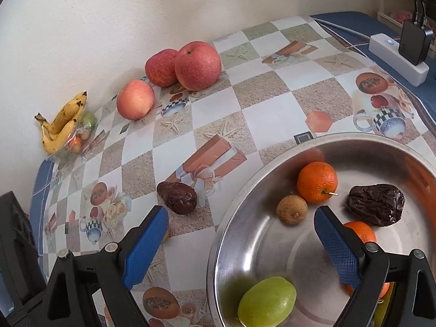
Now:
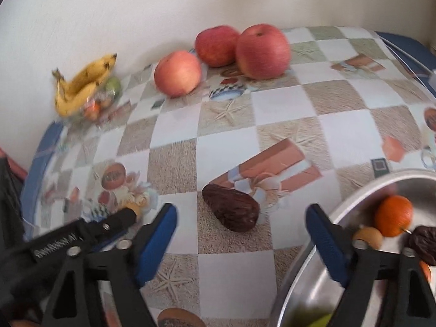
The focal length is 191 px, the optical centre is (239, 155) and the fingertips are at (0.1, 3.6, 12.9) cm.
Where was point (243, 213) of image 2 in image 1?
[179, 197]
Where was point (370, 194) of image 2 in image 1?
[279, 165]
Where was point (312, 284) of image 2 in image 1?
[245, 251]
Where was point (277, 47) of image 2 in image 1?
[204, 60]
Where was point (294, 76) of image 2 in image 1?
[228, 79]
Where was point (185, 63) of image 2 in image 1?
[137, 90]
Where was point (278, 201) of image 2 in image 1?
[213, 186]
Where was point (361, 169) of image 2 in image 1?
[284, 146]
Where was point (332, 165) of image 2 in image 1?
[255, 148]
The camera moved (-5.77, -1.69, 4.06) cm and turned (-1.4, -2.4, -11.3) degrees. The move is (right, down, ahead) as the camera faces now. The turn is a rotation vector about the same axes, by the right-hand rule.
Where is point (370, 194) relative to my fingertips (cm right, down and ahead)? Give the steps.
In image 1: (279, 165)
Lens distortion: too large to triangulate
Estimated depth ≈ 11.3 cm
Right of the camera ≈ 9.5 cm
Down from the camera ≈ 2.8 cm
Offset = (right, down, depth) - fingertips = (9.5, 2.8, 11.3) - (0.1, 3.6, 12.9) = (9.4, -0.8, -1.6) cm
Between the fingers? no
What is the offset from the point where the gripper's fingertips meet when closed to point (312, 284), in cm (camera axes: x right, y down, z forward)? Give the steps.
In image 1: (245, 251)
Lens distortion: too large to triangulate
Estimated depth ≈ 11.1 cm
Right of the camera ≈ 5.5 cm
Down from the camera ≈ 9.7 cm
Offset = (right, down, depth) - fingertips = (5.5, 9.7, 11.1) - (0.1, 3.6, 12.9) = (5.4, 6.1, -1.8) cm
Between the fingers? no
